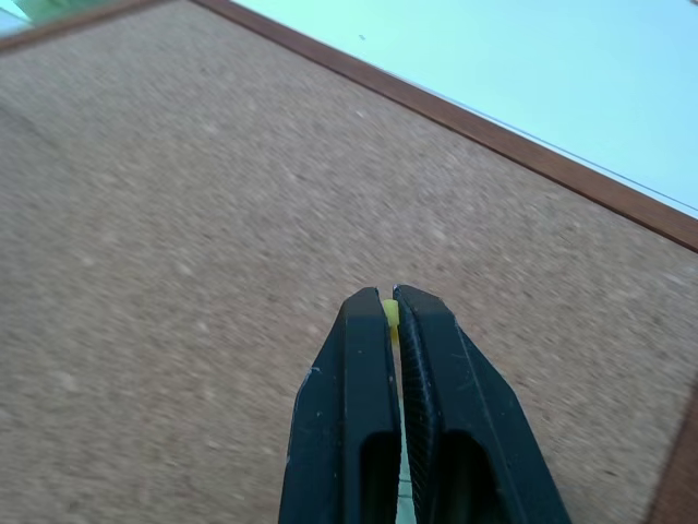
The point at (x=263, y=37) appears at a camera distance of 26.9 centimetres.
The point at (x=216, y=321) has a depth from the camera of 14.2 centimetres.
The distance between the lens and the point at (x=647, y=316) is 14.9 centimetres.
From where the picture was taken, the point at (x=492, y=106) is about 24.4 centimetres away.
